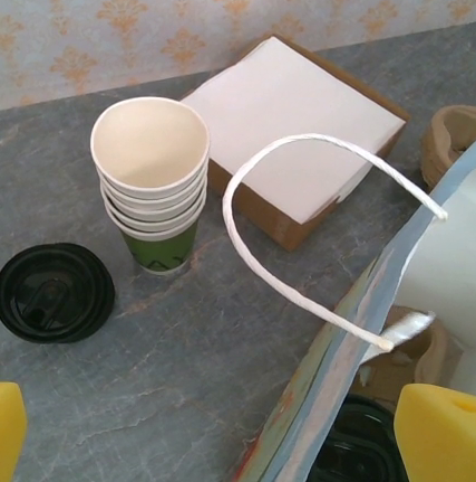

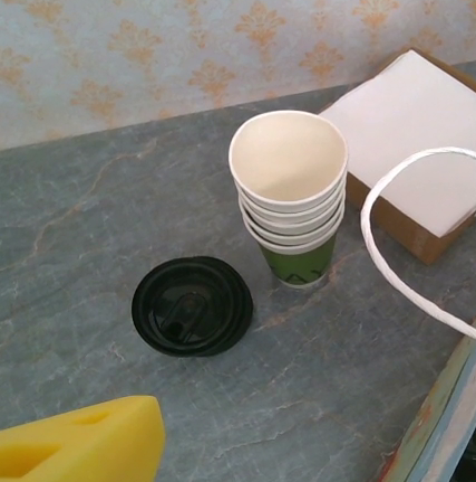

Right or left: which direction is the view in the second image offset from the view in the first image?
left
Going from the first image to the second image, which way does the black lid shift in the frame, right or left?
right
